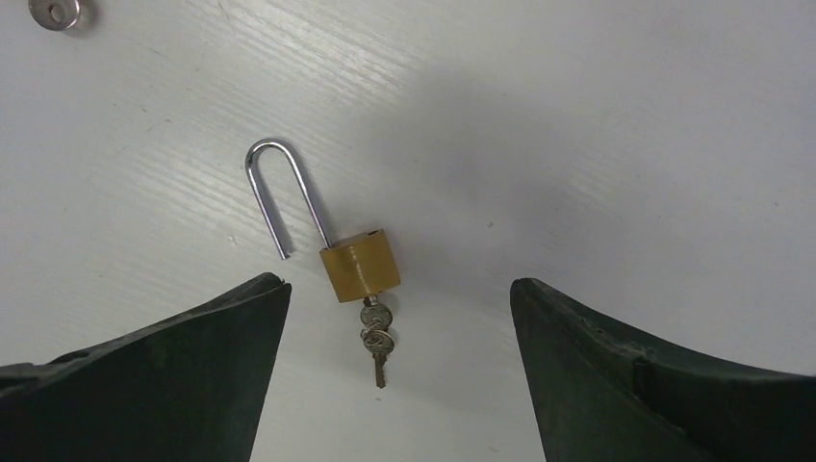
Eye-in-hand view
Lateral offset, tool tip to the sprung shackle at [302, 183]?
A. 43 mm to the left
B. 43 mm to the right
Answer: A
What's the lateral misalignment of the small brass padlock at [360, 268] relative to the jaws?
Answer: 17 mm to the left.
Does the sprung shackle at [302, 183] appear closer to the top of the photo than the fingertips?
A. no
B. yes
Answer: B
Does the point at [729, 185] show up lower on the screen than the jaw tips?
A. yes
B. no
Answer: B
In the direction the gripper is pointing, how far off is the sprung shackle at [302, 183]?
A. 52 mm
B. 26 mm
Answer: A
